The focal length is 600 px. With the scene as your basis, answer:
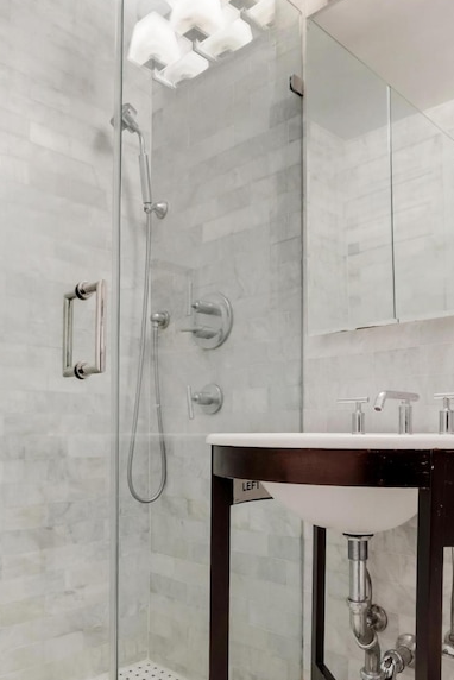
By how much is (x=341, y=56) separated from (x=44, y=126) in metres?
0.87

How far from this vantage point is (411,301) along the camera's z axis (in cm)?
156

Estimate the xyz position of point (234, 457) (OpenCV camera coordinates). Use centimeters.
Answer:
(2, 23, 116)

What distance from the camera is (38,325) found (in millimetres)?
1705

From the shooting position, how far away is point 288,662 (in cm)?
165

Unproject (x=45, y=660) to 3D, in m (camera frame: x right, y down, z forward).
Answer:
(-0.51, 0.90, 1.56)

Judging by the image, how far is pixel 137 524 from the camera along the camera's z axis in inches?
53.2

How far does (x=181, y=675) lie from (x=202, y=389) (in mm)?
729

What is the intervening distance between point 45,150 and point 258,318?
30.4 inches

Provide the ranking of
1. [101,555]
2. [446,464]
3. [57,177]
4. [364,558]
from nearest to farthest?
[446,464]
[364,558]
[101,555]
[57,177]

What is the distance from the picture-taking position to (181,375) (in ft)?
4.96

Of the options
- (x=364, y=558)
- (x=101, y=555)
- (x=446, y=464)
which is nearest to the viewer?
(x=446, y=464)

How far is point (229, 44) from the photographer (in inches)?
68.9

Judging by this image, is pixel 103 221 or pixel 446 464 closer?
pixel 446 464

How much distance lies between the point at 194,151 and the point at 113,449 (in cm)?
81

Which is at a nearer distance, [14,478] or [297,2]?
[14,478]

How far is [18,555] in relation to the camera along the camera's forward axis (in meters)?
1.63

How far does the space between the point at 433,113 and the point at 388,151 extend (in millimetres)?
138

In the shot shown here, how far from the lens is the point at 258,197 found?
177 cm

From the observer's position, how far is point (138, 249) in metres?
1.45

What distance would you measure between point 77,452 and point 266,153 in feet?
3.31

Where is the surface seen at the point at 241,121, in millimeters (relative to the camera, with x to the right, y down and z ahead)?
(40, -593, 1759)
